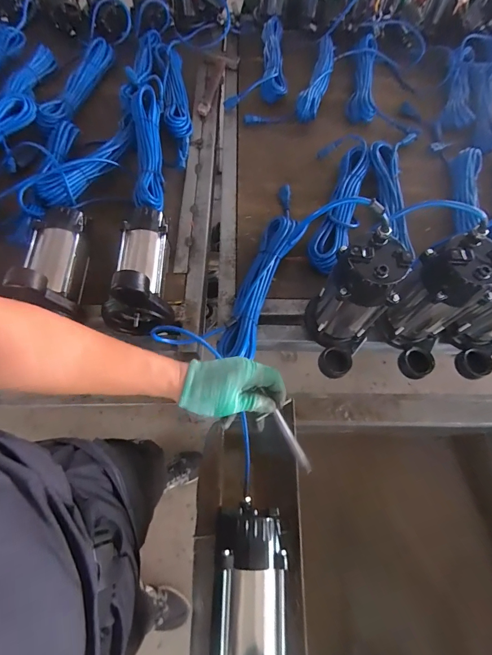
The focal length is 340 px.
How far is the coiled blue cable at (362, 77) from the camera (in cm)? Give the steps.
Endpoints: (366, 34), (364, 123)
True span ≈ 25.5 cm
Span in pixels = √((366 - 364)² + (123 - 34)²) = 89 px
Distance from the camera = focal length · true span / span in pixels = 340 · 25.5 / 89 = 97.4 cm
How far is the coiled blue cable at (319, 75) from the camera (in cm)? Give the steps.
Endpoints: (331, 37), (298, 120)
True span ≈ 25.0 cm
Span in pixels = √((331 - 298)² + (120 - 37)²) = 89 px
Distance from the camera = focal length · true span / span in pixels = 340 · 25.0 / 89 = 95.5 cm
